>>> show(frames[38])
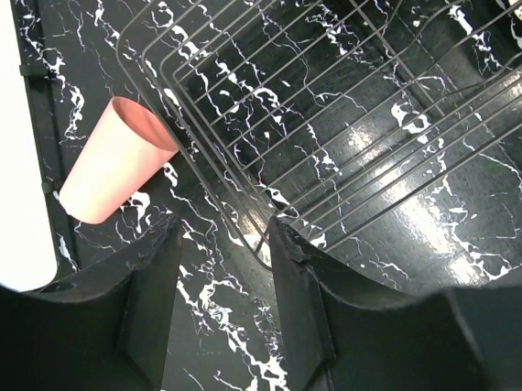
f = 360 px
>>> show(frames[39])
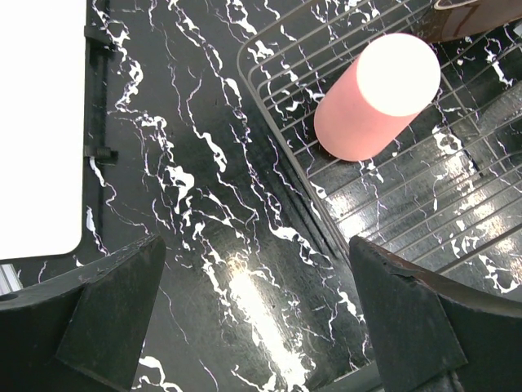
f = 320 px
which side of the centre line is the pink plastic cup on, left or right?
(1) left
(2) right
2
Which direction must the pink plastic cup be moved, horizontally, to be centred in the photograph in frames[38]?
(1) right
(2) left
1
